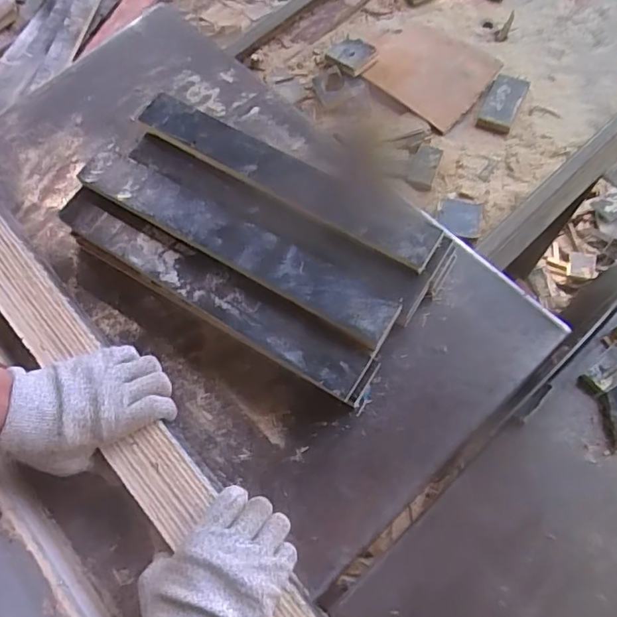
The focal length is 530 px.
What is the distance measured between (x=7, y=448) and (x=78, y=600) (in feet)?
0.475

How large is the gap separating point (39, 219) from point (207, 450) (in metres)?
0.371

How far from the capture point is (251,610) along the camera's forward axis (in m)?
0.401

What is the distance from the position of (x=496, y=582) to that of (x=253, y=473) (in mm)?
238

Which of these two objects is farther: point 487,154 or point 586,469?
point 487,154

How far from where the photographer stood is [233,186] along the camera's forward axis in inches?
23.33

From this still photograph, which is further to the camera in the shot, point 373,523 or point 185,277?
point 185,277

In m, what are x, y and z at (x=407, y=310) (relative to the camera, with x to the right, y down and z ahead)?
(0.098, 0.002, 0.524)

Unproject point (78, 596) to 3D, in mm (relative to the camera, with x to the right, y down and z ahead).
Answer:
(-200, 250, 459)

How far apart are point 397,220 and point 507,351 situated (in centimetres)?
17.3

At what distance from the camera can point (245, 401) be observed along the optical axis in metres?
0.546

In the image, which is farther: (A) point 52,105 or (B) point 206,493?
(A) point 52,105

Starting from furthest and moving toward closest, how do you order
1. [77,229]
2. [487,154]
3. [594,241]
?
[594,241] > [487,154] > [77,229]

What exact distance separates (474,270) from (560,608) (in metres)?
0.320

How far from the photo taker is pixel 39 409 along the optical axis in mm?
460

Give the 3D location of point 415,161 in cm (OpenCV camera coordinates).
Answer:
(14.7, -20.1, 72.4)

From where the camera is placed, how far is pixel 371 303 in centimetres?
49.3

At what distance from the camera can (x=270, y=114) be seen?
0.684 metres

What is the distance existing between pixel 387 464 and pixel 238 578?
6.93 inches

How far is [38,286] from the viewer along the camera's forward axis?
57.3cm

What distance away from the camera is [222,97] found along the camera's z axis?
0.709 meters

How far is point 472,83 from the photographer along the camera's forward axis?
746 mm

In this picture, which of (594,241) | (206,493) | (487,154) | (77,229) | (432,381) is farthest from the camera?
(594,241)
